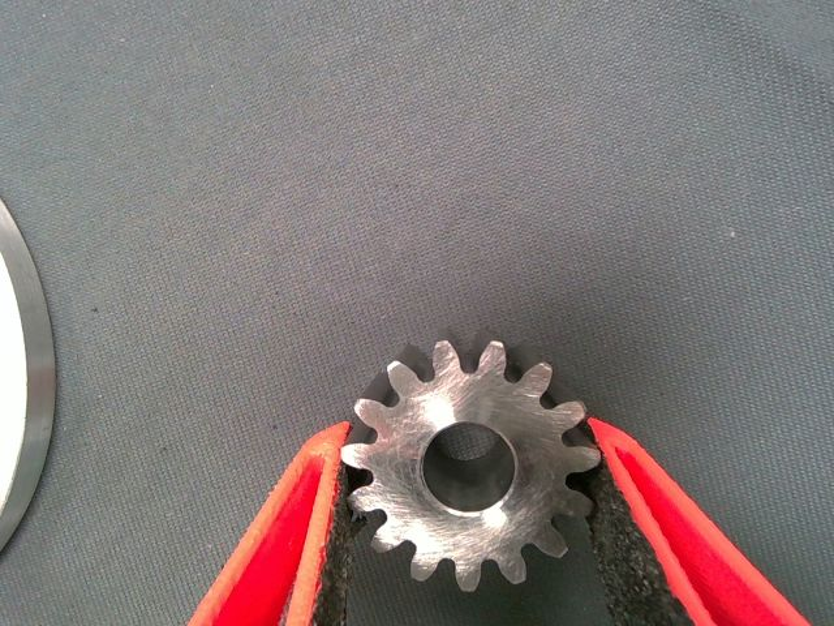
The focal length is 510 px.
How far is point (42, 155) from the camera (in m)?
0.108
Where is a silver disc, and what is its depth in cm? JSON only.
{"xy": [28, 355], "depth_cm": 10.4}
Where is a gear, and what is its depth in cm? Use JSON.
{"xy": [471, 511], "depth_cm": 8.0}
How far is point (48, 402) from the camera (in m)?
0.108
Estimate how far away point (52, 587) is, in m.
0.111
